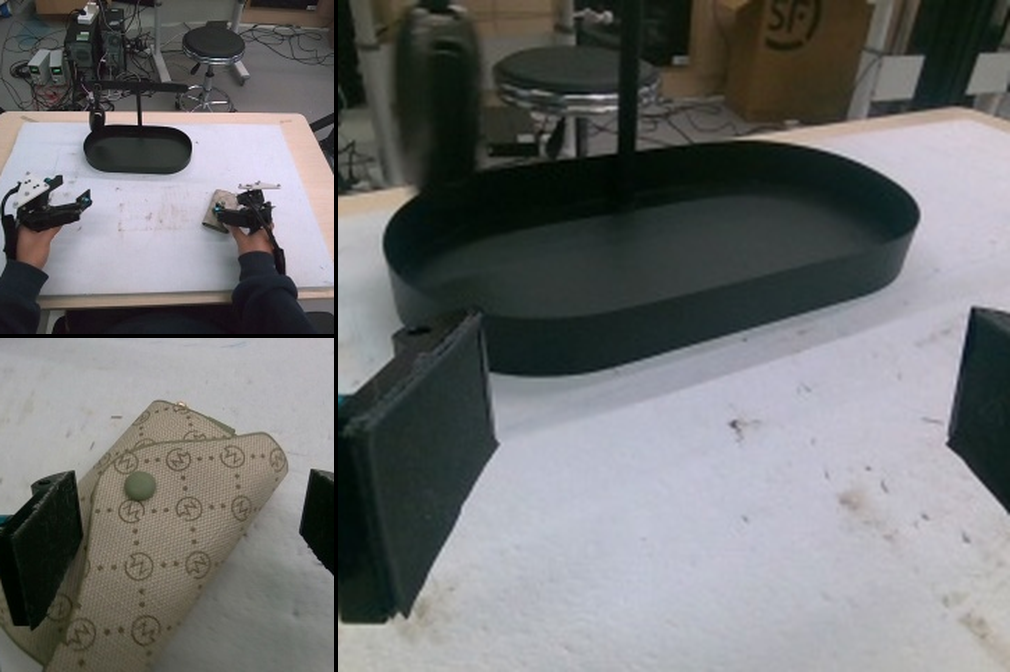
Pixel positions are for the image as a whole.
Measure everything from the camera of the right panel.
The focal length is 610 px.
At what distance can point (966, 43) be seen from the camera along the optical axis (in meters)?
1.264

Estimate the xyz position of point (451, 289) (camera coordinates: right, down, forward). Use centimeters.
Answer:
(-11.1, -2.3, 30.1)

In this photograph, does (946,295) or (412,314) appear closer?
(412,314)

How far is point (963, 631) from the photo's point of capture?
179mm

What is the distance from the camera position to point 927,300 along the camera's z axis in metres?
0.329

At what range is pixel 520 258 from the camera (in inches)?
13.01

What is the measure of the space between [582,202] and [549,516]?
0.229 metres

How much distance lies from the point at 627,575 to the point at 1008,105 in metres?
3.717

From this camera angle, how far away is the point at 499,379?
0.825ft

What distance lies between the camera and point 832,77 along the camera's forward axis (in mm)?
2603

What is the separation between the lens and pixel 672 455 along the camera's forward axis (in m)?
0.226

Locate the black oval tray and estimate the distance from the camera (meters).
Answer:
[664,317], 0.261 meters

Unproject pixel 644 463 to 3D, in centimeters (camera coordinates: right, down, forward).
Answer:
(-1.1, 4.7, 22.2)

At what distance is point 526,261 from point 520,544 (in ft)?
0.575

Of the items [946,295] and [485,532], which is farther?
[946,295]

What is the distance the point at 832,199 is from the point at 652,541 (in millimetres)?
290

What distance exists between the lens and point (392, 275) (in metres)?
0.261

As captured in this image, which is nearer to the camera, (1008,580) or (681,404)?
(1008,580)
